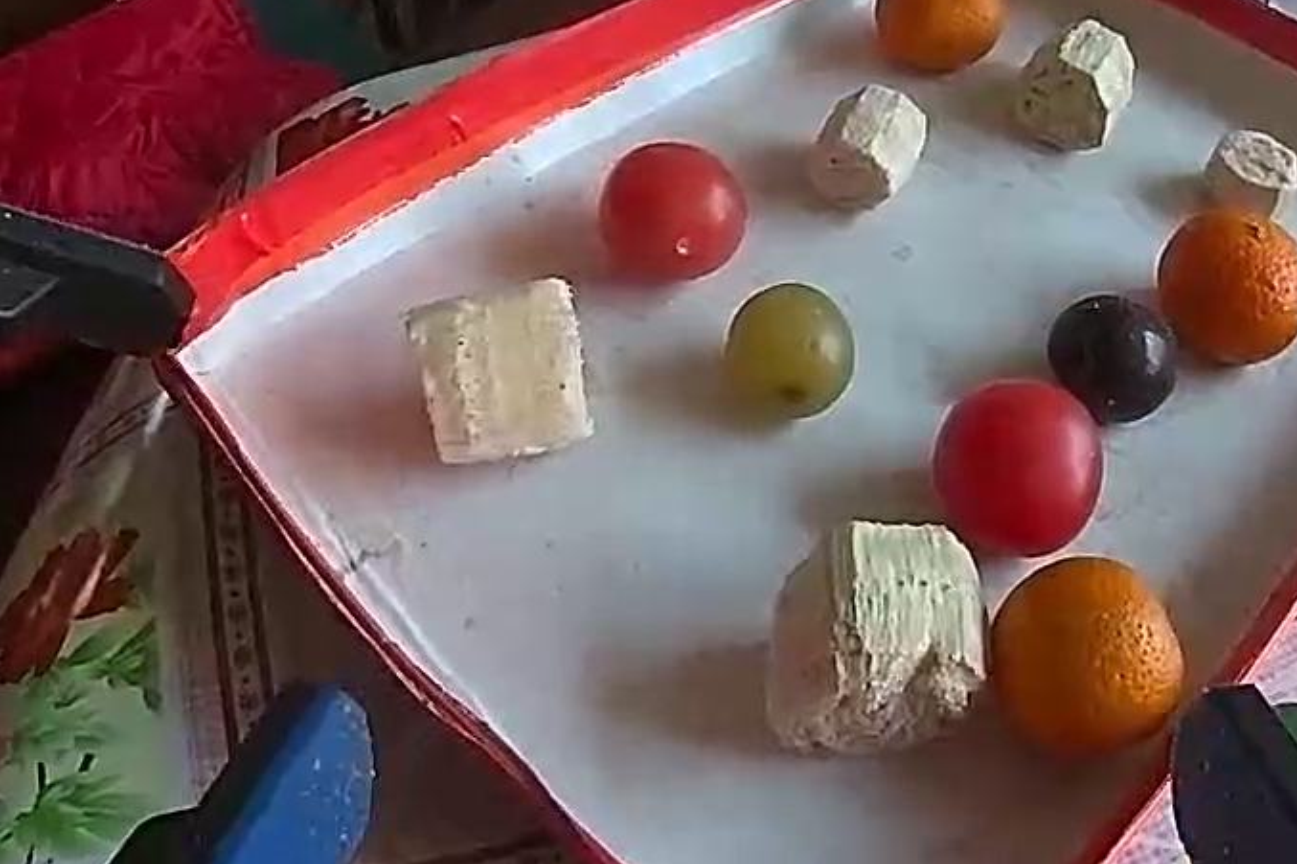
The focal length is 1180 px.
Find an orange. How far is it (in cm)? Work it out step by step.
Pixel: (1079, 644)
Edge pixels: (995, 691), (1172, 622)
Apparent size = sqrt((1172 - 995)^2 + (691 - 622)^2) = 190 px
Actual size: about 3.1 cm
Depth = focal length * actual size / apparent size = 1180 * 3.1 / 190 = 19.3 cm
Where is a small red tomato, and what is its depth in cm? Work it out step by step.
Pixel: (1016, 445)
Edge pixels: (932, 468), (1102, 468)
Apparent size = 1102 - 932 = 170 px
Actual size: about 3.1 cm
Depth = focal length * actual size / apparent size = 1180 * 3.1 / 170 = 21.5 cm
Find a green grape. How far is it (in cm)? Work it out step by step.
Pixel: (792, 341)
Edge pixels: (730, 325), (852, 371)
Apparent size = sqrt((852 - 730)^2 + (371 - 325)^2) = 130 px
Actual size: about 2.6 cm
Depth = focal length * actual size / apparent size = 1180 * 2.6 / 130 = 23.6 cm
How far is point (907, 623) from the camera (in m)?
0.176
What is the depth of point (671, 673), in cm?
20.1
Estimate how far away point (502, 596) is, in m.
0.209
